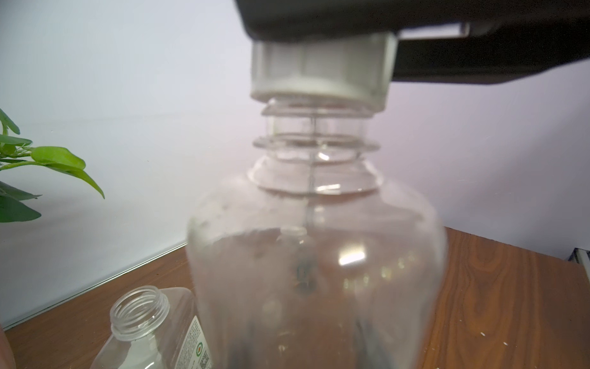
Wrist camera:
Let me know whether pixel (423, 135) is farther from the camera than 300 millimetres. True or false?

True

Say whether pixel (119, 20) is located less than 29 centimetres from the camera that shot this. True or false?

False

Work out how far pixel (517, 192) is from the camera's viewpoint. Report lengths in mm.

452 millimetres from the camera.

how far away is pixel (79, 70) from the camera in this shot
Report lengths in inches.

15 inches, roughly.

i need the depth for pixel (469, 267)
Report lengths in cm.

Estimated at 40 centimetres.

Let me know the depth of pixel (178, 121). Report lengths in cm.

About 50 centimetres.

